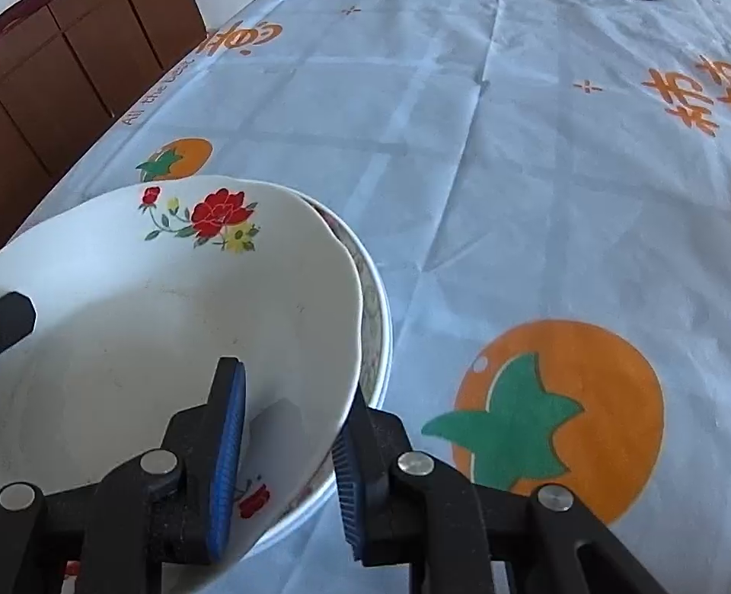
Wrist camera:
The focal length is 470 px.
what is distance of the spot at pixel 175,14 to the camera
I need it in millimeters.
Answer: About 1901 mm from the camera.
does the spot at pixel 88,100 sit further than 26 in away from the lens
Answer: Yes.
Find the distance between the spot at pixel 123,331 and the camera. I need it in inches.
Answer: 6.3 in.
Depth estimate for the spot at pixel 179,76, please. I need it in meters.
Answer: Somewhere near 0.365 m.
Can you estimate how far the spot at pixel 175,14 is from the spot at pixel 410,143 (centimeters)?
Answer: The distance is about 231.3 cm.
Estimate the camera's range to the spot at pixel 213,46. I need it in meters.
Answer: Close to 0.391 m.
